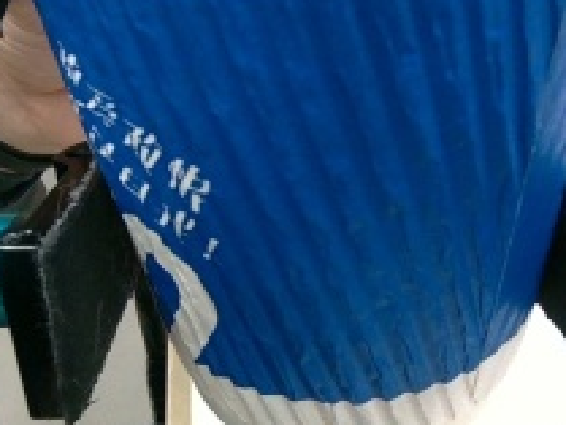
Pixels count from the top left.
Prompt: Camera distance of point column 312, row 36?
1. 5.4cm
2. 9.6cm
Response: 1

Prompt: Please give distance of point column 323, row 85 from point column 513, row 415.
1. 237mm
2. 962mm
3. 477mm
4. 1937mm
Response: 1

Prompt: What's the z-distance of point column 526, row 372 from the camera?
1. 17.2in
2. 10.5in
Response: 2

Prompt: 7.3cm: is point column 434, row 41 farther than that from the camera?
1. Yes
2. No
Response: 2

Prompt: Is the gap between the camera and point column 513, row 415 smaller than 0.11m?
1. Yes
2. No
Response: 2

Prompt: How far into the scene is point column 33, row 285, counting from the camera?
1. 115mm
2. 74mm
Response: 2

